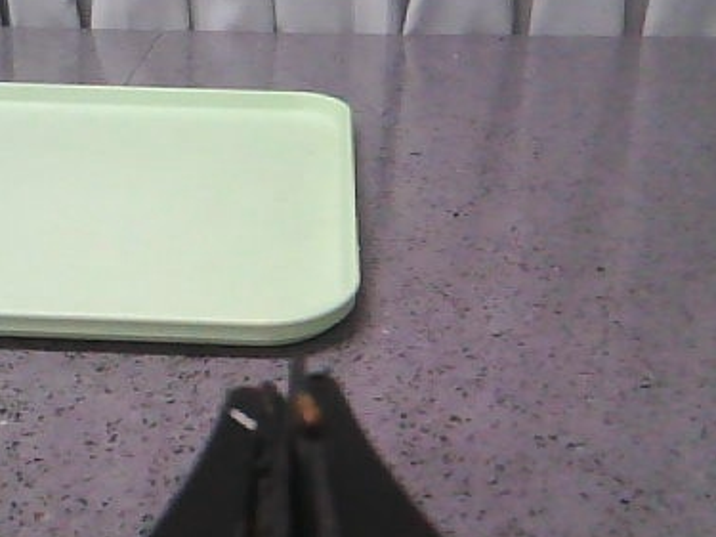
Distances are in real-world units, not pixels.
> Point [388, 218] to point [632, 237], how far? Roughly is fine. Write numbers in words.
ten centimetres
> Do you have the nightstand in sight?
nope
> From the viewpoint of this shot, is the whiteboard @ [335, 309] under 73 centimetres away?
no whiteboard visible
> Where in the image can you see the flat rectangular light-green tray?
[8, 199]
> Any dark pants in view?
nope
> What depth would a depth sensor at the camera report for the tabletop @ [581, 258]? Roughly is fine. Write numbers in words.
thirty-nine centimetres
